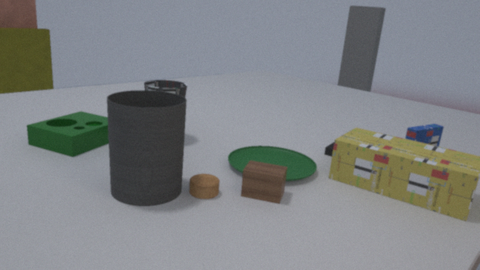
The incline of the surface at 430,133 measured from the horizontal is 90 deg.
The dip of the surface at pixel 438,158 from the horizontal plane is 0 deg.
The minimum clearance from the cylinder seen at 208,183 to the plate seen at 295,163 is 2 inches.
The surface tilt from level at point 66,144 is 90 deg.
